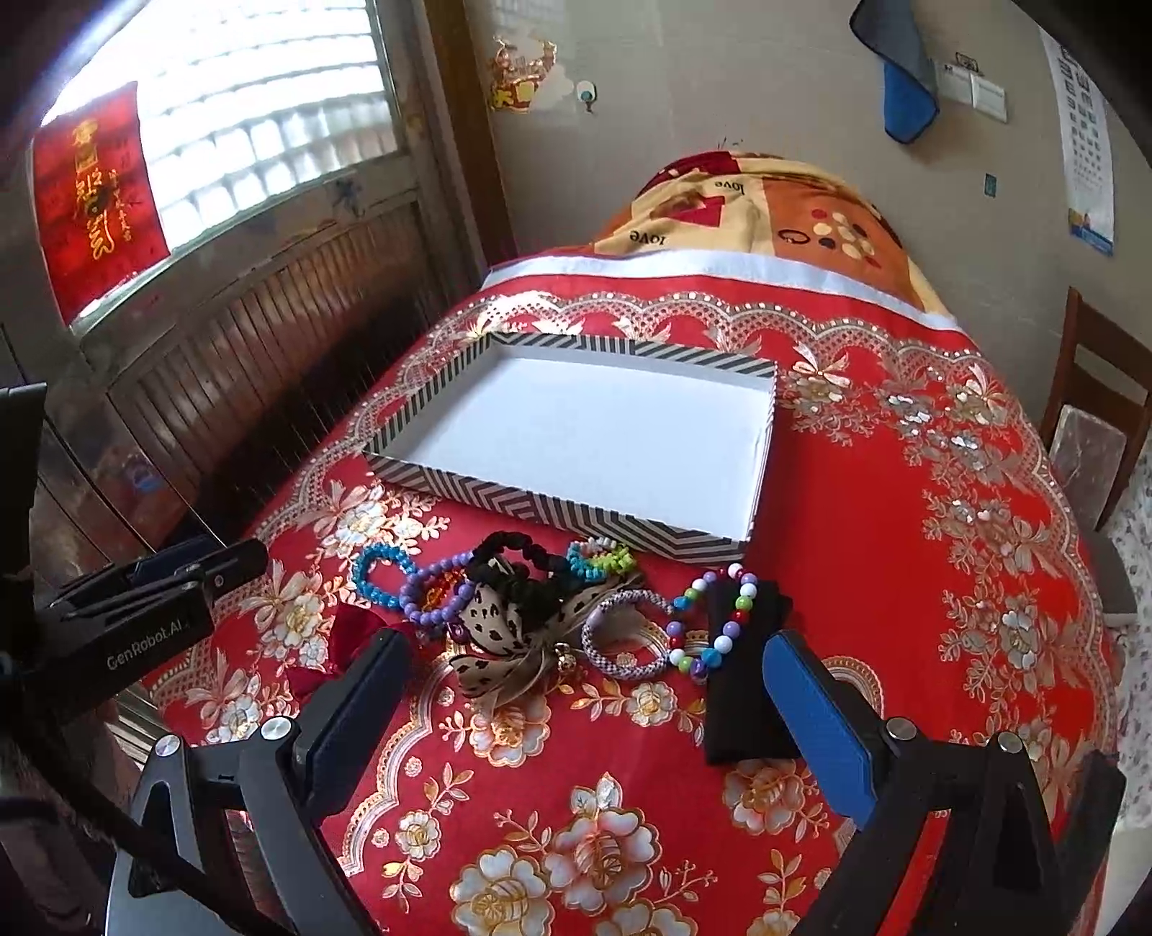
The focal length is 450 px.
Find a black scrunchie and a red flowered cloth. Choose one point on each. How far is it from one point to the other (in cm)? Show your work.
Black scrunchie: pixel (538, 599), depth ≈ 25.2 cm
Red flowered cloth: pixel (914, 524), depth ≈ 28.0 cm
Difference across the image ≈ 29.2 cm
Depth difference = 28.0 − 25.2 = 2.8 cm
Total distance = √(difference across the image² + depth difference²) = √(29.2² + 2.8²) = 29.3 cm
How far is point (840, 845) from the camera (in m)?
0.154
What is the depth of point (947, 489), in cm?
29.5
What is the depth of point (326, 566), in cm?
33.4
